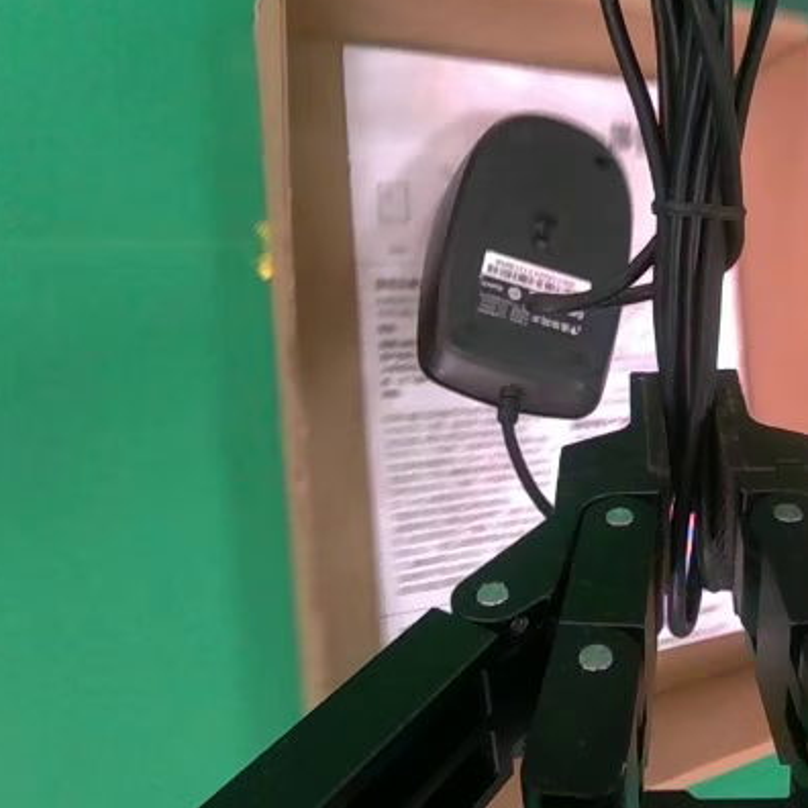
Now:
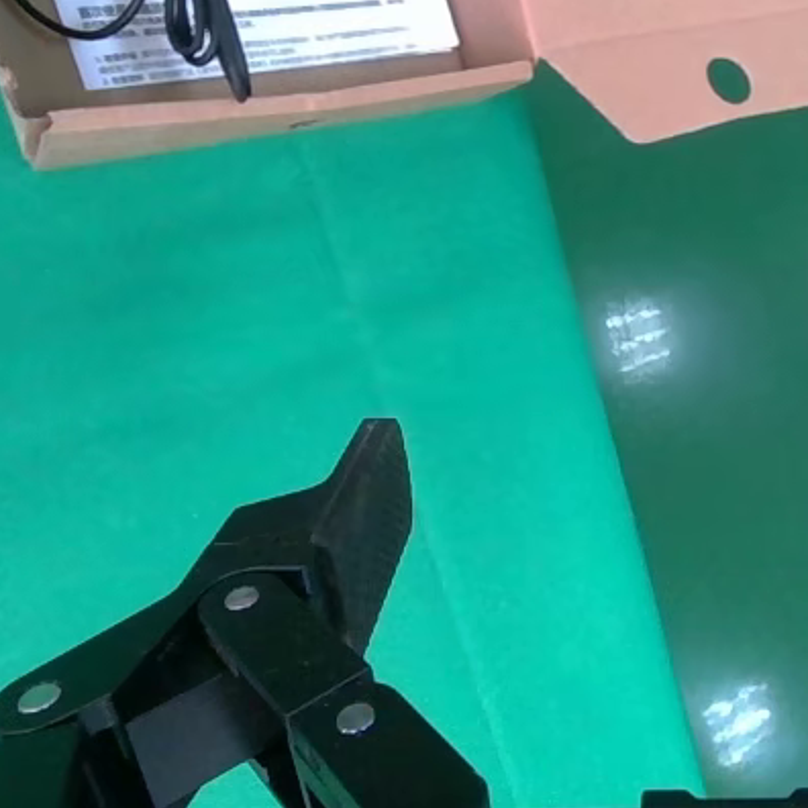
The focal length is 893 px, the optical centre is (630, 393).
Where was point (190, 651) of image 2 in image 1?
on the gripper
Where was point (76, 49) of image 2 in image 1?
hidden
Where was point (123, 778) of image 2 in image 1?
on the gripper
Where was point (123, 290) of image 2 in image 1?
out of view
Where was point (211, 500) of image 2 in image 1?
out of view
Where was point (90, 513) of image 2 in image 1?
out of view
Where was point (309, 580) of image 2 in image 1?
on the gripper
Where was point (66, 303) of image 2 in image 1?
out of view
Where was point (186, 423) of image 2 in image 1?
out of view
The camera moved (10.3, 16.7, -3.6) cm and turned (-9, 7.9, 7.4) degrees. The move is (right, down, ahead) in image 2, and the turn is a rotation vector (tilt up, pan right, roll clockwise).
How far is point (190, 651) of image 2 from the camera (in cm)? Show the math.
Same point in image 1: it moves with the camera, so can't triangulate
Depth ≈ 9.9 cm
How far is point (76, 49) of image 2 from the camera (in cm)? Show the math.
Same point in image 1: hidden, so can't triangulate
Depth ≈ 30.4 cm
